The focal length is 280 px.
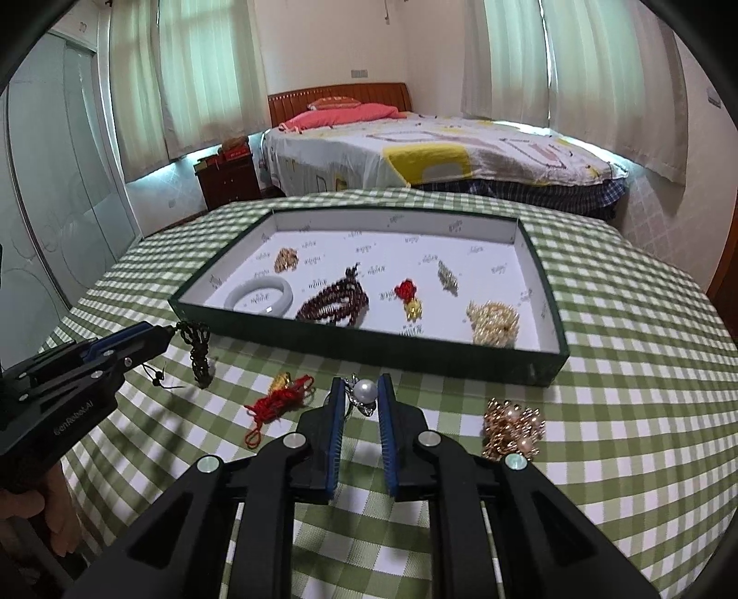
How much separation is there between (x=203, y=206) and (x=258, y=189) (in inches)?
25.28

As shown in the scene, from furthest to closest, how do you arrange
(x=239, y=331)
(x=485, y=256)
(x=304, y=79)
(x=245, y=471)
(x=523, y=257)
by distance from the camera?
1. (x=304, y=79)
2. (x=485, y=256)
3. (x=523, y=257)
4. (x=239, y=331)
5. (x=245, y=471)

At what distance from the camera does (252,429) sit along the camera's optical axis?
165mm

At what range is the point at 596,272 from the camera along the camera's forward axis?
0.819 feet

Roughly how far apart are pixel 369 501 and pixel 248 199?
2295 millimetres

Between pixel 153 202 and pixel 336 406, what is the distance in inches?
108.85

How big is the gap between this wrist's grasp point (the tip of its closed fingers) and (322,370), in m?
0.073

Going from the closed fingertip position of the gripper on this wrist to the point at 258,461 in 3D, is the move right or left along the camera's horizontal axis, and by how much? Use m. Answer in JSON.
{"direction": "left", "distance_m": 0.029}

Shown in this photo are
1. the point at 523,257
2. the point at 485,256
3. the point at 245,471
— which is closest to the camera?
the point at 245,471

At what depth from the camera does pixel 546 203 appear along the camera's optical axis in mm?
740

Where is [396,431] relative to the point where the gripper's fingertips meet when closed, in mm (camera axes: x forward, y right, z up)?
(-47, 10, 1)

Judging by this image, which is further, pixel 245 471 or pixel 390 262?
pixel 390 262

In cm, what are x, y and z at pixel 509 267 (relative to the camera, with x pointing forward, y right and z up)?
(26.5, 15.8, 5.2)

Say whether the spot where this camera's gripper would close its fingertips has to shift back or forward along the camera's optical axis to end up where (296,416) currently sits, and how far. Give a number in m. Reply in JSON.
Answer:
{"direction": "forward", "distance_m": 0.041}

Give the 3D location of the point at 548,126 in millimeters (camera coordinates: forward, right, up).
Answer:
(1135, 1156, 1165)

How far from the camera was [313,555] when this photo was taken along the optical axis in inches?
4.08

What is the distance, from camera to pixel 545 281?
0.629ft

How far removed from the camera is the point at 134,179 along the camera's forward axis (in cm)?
160.4

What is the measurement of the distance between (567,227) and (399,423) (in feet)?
1.331

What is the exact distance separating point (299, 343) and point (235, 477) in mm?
141

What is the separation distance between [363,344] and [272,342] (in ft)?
0.261

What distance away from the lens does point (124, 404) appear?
181 millimetres

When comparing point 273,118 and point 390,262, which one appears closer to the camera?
point 390,262

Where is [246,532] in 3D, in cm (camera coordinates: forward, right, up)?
(4.2, -2.4, -4.5)

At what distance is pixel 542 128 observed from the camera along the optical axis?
1169 millimetres

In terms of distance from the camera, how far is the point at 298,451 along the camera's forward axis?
72 mm

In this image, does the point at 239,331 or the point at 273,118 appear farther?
the point at 273,118
